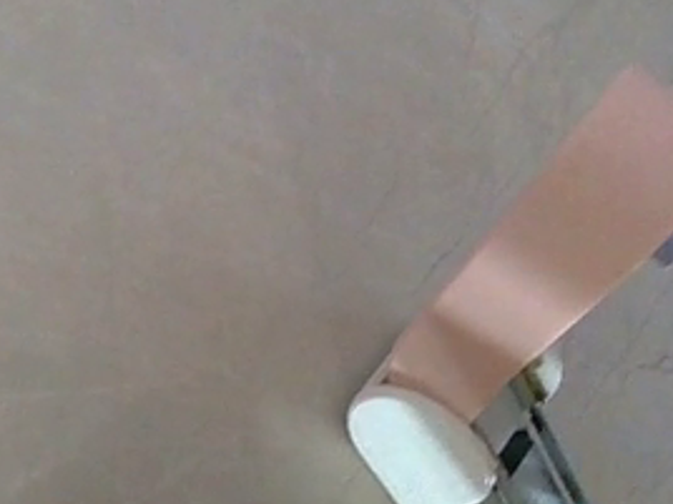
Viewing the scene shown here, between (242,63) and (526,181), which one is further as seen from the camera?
(526,181)

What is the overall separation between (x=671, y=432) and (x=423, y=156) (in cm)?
9.4

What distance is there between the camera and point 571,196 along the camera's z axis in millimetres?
118

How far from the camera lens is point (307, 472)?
159 millimetres

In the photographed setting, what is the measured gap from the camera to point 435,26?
19.8 centimetres

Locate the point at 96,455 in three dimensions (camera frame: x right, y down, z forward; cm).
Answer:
(-3.4, 2.9, 13.5)

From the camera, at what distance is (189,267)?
15.1 centimetres

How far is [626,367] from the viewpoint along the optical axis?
22.3cm

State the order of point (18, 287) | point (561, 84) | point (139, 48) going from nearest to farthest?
point (18, 287) < point (139, 48) < point (561, 84)

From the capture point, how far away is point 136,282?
0.473 ft

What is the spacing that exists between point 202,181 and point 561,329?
0.061 meters

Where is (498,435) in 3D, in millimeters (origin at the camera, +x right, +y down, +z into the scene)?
(26, 30, 163)

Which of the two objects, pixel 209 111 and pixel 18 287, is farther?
pixel 209 111

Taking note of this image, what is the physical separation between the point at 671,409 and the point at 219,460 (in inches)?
4.98

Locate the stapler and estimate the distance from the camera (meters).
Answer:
(455, 475), 0.155 meters

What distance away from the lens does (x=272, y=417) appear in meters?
0.157

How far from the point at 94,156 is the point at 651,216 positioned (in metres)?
0.076

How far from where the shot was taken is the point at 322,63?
0.177 meters
